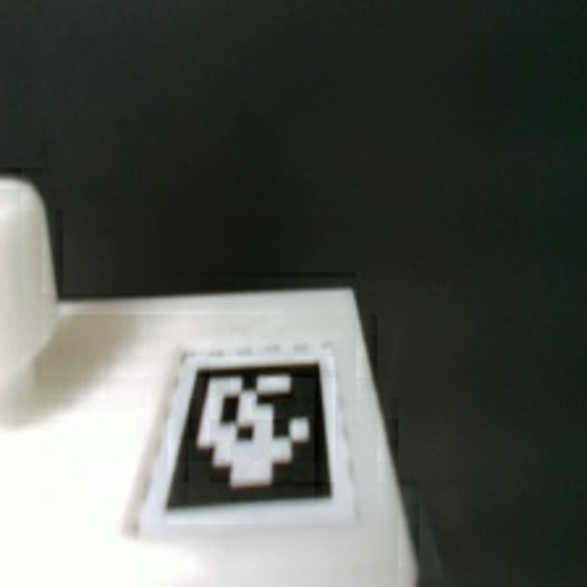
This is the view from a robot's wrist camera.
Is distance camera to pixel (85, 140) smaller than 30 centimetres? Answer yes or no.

yes

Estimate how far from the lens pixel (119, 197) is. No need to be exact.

13 centimetres

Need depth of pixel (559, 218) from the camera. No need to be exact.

13 centimetres

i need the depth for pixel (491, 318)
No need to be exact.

14 centimetres

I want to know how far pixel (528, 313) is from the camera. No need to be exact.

14 centimetres

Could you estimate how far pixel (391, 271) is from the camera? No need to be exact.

14 centimetres

